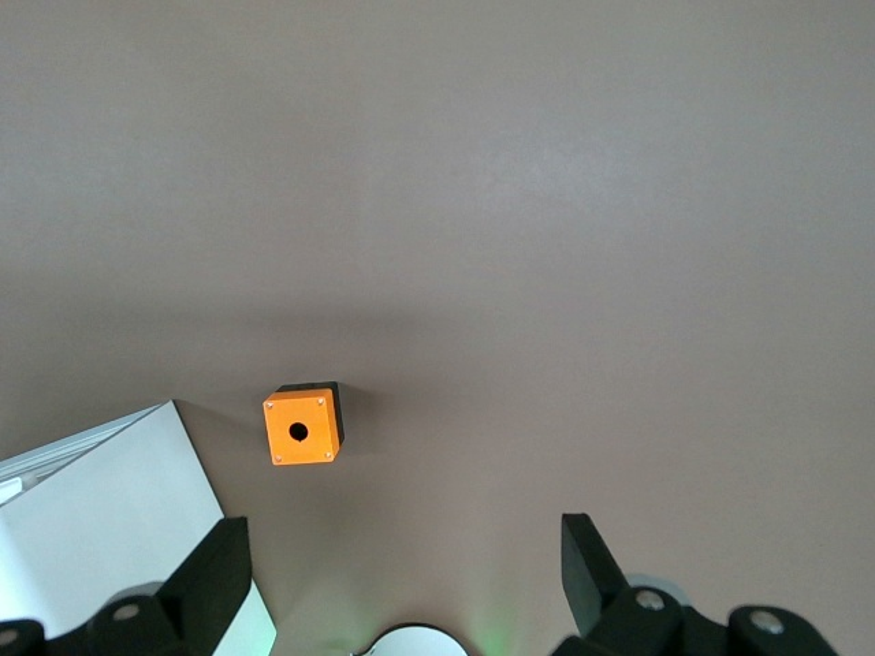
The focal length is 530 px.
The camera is 0.612 meters above the tabletop.
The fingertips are 0.463 meters off the tabletop.
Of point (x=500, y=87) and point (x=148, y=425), point (x=500, y=87) is lower.
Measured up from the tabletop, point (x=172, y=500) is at 0.091 meters.
